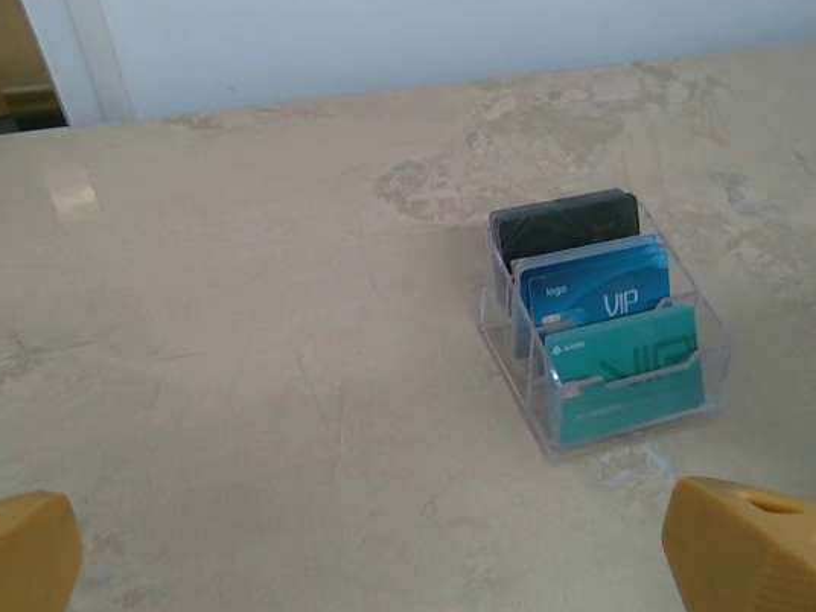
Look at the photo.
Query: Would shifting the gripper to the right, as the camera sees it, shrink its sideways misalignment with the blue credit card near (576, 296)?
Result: yes
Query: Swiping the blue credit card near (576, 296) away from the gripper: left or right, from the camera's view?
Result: right
